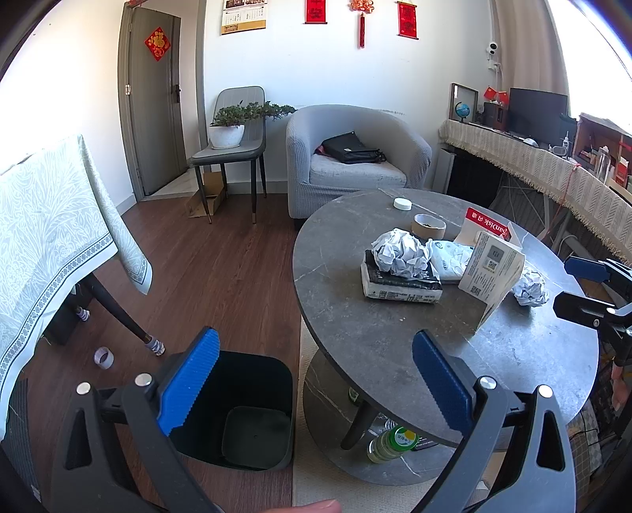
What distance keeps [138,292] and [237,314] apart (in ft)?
1.758

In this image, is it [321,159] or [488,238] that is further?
[321,159]

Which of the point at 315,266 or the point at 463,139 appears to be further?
the point at 463,139

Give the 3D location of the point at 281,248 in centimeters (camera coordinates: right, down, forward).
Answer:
(-15.8, -6.3, 119.2)

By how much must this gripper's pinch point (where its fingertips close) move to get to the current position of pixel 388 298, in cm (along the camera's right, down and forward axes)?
(6.7, -0.2, 7.8)

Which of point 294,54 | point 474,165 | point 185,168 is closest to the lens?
point 294,54

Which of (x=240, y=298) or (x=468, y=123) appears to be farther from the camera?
(x=468, y=123)

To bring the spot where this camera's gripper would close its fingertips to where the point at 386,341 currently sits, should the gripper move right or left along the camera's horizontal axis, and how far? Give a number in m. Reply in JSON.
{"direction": "right", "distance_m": 0.058}

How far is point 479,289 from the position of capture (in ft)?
0.686

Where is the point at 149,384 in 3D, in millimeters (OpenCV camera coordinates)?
(-56, 42, 60)

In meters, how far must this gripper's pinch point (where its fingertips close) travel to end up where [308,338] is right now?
0.681

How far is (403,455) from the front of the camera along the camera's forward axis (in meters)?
0.343

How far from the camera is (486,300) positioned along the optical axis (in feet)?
0.681

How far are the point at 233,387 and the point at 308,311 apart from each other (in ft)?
1.442

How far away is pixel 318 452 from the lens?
46.8 centimetres

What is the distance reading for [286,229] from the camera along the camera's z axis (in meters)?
1.336

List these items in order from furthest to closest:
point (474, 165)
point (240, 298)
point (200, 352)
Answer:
point (474, 165) → point (240, 298) → point (200, 352)

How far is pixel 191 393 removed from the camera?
0.077 metres

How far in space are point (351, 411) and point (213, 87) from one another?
6.312ft

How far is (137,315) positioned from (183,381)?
3.341 ft

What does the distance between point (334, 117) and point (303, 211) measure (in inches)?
27.17

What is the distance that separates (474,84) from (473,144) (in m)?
0.658

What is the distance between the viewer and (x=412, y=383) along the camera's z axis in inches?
5.84

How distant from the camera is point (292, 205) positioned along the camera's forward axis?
1.178 meters

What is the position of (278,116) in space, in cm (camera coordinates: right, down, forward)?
(-21.3, -86.8, 125.8)

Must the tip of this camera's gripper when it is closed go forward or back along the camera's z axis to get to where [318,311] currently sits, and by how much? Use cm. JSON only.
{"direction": "forward", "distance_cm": 7.4}

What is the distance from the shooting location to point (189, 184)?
2.024 m
